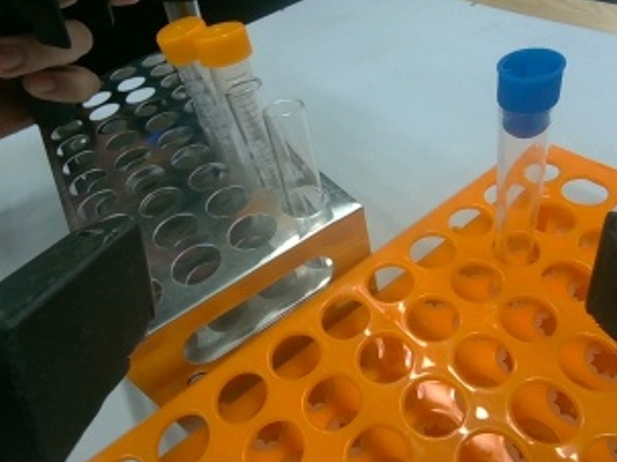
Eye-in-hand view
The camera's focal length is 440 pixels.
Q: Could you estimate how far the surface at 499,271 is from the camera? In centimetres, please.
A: Depth: 16.1 cm.
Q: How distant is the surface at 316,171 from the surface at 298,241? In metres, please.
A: It's about 0.027 m.
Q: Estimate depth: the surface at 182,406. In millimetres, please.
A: 152 mm from the camera.
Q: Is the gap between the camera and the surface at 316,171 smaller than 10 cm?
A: No
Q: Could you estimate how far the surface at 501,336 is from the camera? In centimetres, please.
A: Roughly 14.2 cm from the viewpoint.
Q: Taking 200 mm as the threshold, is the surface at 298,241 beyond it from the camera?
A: No
